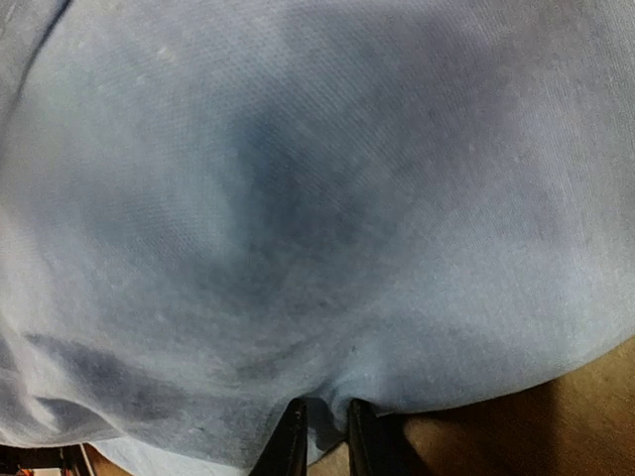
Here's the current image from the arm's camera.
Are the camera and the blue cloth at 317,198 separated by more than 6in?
no
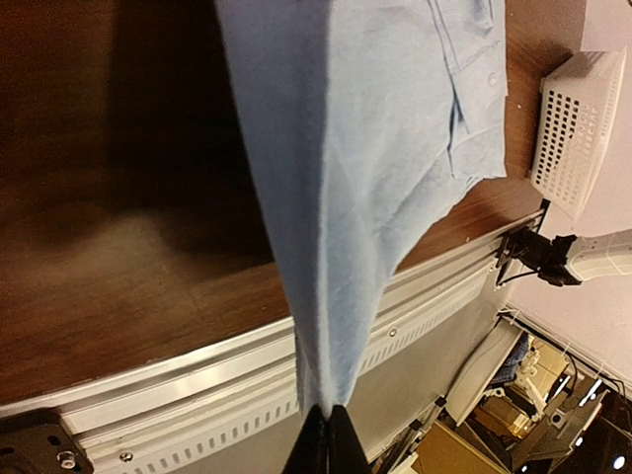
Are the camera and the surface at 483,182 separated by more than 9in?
yes
